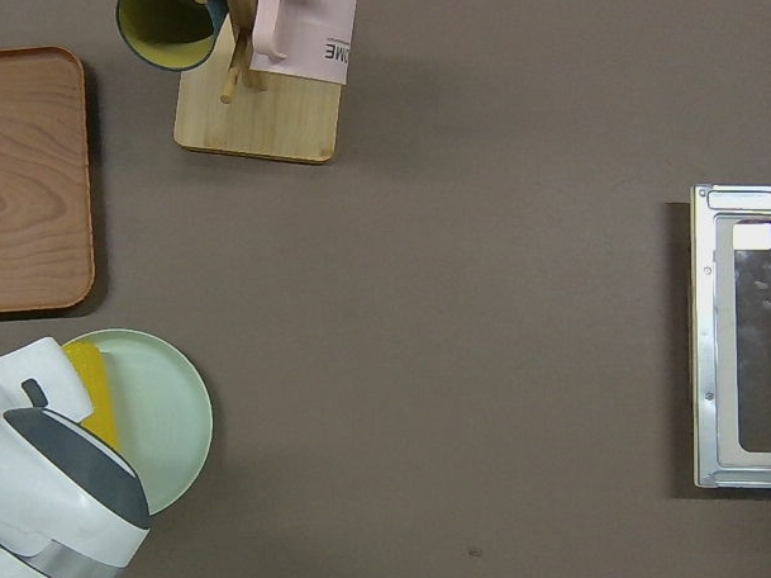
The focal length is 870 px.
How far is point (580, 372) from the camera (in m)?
0.85
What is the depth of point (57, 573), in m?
0.49
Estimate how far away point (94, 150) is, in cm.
86.4
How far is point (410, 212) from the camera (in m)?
0.87
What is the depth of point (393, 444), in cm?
84.4
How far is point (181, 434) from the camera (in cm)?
84.3
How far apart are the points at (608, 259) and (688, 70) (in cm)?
21.2
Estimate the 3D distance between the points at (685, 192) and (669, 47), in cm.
15.4
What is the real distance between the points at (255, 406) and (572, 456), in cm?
31.3
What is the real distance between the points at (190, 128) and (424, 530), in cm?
45.7
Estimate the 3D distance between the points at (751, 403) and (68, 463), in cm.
66.3
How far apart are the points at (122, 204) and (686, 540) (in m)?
0.65
